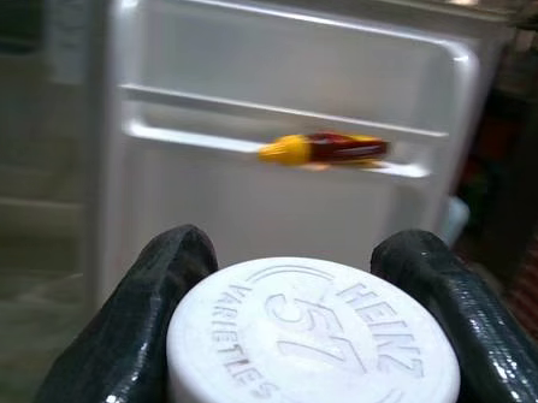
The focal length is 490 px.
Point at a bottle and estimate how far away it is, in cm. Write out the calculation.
Position in the image: (309, 369)
Opposite edges: (170, 388), (459, 388)
Apparent span = 459 - 170 = 289 px
Actual span ≈ 3.6 cm
Depth = focal length × actual span / apparent span = 490 × 3.6 / 289 = 6.1 cm
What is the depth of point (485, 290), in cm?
7.1
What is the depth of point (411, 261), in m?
0.083
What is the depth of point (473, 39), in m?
0.547
